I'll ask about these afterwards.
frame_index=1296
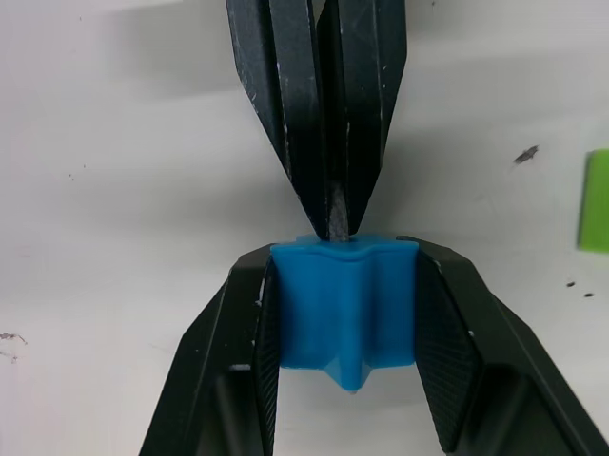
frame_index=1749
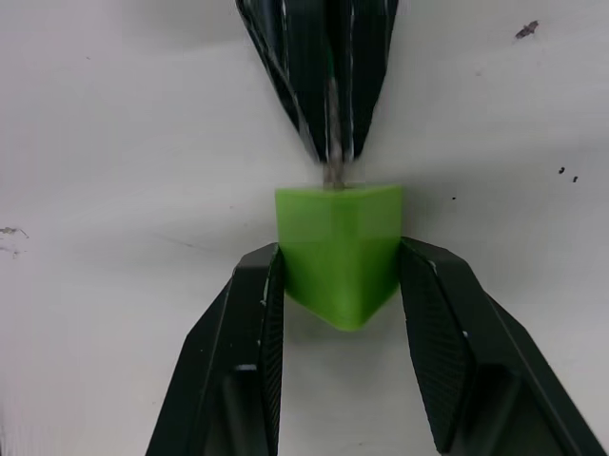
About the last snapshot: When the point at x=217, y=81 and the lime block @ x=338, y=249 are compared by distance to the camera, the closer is the lime block @ x=338, y=249.
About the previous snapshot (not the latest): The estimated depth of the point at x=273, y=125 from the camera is 8 centimetres.
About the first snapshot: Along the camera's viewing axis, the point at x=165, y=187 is 10 centimetres out.
